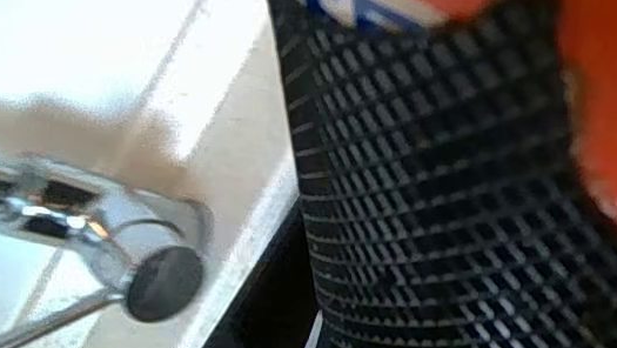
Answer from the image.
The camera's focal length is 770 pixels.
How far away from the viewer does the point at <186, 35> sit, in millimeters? 502 mm.
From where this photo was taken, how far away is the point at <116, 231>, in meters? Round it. 0.42 m.
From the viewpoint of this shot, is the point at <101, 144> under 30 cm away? No.
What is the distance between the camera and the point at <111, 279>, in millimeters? 413 mm.
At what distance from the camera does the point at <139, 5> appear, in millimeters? 480 mm.
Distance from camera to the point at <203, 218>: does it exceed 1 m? No.
